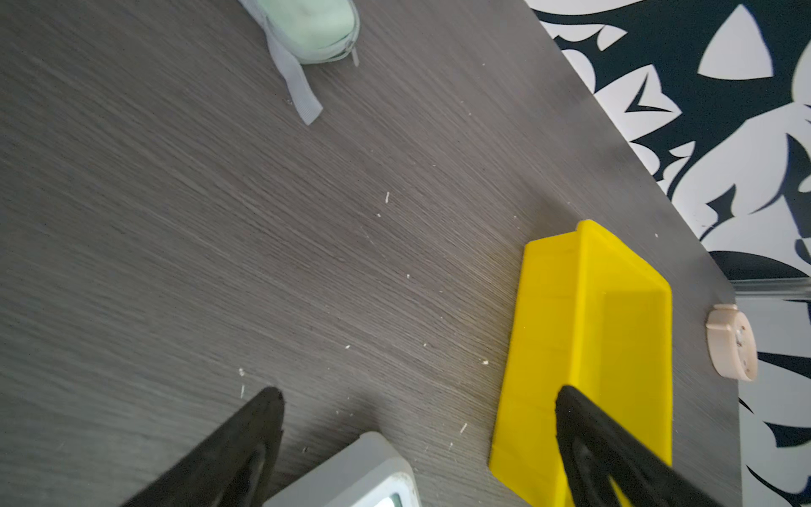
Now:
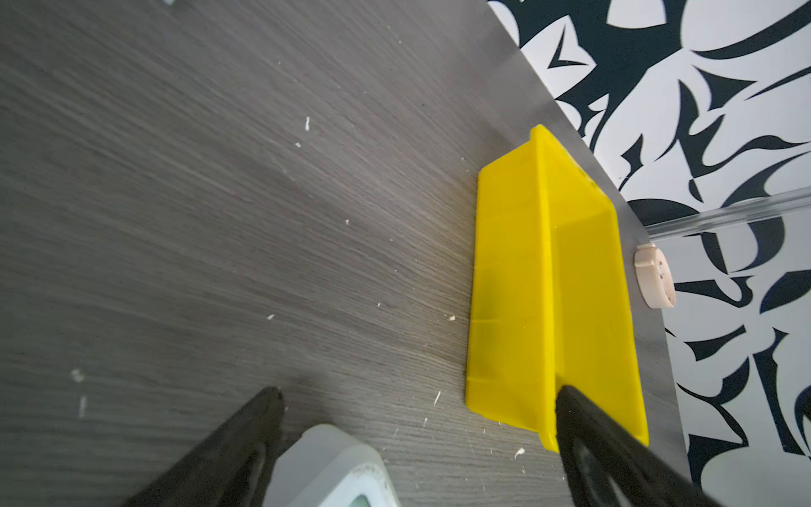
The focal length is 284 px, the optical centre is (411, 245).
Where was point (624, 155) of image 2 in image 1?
[710, 203]
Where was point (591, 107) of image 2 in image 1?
[672, 152]
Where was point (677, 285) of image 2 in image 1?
[762, 355]
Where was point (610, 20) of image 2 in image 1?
[702, 71]
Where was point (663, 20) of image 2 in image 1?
[769, 74]
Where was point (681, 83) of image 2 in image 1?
[789, 137]
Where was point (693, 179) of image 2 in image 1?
[802, 239]
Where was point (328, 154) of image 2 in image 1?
[399, 220]
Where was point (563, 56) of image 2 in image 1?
[643, 102]
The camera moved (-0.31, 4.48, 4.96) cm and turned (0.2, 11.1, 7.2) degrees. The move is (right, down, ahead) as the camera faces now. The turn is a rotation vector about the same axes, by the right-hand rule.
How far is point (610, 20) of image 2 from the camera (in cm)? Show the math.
In image 1: (702, 71)
Lens distortion: small, but non-square pixels can throw off triangulation
Depth ≈ 46.5 cm
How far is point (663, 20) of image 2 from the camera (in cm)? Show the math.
In image 1: (769, 74)
Lens distortion: small, but non-square pixels can throw off triangulation
Depth ≈ 45.0 cm
